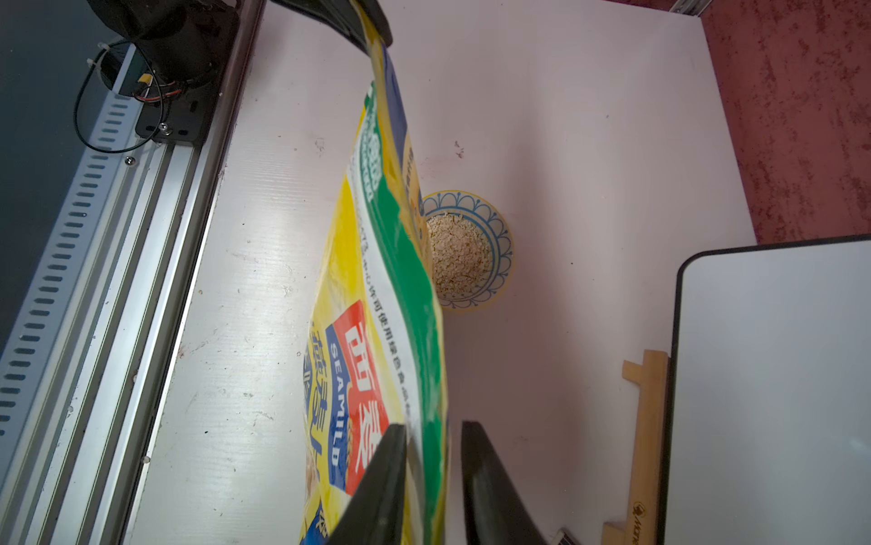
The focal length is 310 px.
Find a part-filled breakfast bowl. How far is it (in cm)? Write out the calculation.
Location: (470, 237)
Opposite edges: (462, 191), (479, 306)
Span in the image = √((479 − 462)² + (306 − 191)²) = 116 px
Real span ≈ 11.7 cm
Depth = focal length × real span / span in the image = 310 × 11.7 / 116 = 31.3 cm
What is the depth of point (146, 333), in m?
0.311
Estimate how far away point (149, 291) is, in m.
0.316
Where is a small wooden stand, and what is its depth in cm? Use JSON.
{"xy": [639, 528], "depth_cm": 26.4}
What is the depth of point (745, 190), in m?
0.457
